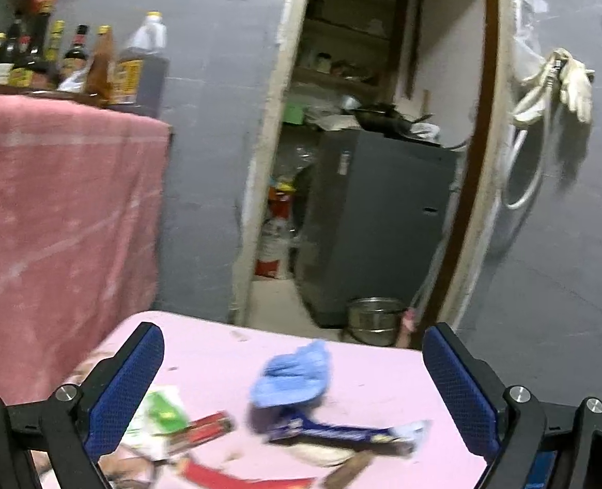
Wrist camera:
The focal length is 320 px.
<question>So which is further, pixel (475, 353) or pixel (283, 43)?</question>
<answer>Pixel (475, 353).</answer>
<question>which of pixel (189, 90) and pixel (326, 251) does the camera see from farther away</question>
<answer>Pixel (326, 251).</answer>
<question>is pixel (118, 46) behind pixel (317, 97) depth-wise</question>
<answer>No.</answer>
